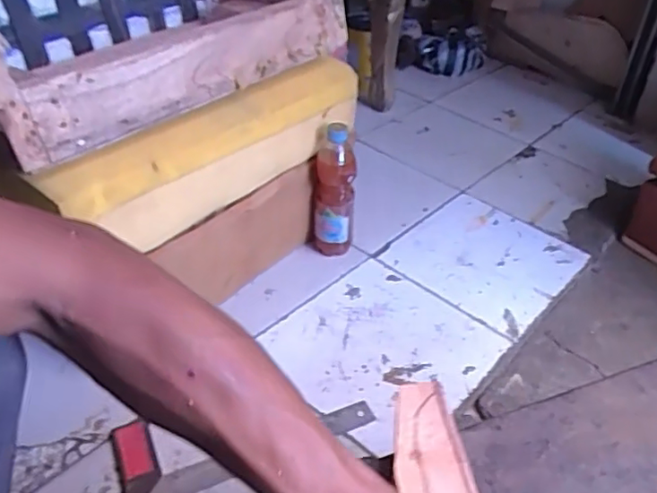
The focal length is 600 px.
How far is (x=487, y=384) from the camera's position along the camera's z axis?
0.838 meters

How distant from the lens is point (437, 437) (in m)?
0.480

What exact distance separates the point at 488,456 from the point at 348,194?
1.822 ft

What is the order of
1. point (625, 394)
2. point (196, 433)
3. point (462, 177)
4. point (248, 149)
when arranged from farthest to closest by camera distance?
point (462, 177) > point (248, 149) > point (625, 394) > point (196, 433)

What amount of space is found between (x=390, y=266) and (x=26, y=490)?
0.591 m

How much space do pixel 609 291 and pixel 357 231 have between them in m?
0.472

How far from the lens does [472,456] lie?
487mm

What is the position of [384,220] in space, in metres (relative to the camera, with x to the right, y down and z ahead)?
(0.109, -0.049, 1.127)

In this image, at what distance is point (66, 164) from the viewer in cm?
66.3

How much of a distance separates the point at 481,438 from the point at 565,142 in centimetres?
105.3

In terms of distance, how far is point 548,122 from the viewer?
57.94 inches

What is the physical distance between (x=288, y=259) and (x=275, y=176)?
0.176m

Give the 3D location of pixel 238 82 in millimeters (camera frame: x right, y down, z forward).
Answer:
(-112, -210, 781)

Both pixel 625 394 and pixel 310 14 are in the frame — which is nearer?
pixel 625 394

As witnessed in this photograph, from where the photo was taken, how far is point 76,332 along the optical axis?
34.0 cm

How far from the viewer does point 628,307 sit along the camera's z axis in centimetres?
97.8

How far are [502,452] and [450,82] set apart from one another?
1334 millimetres

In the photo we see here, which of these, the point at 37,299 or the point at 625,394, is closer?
the point at 37,299

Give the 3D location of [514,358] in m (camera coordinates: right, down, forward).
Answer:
(0.284, 0.170, 0.882)

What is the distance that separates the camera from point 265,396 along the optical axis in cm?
35.5

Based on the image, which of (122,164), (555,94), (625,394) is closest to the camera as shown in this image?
(625,394)

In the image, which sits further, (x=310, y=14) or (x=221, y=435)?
(x=310, y=14)

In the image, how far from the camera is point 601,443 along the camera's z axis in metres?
0.491
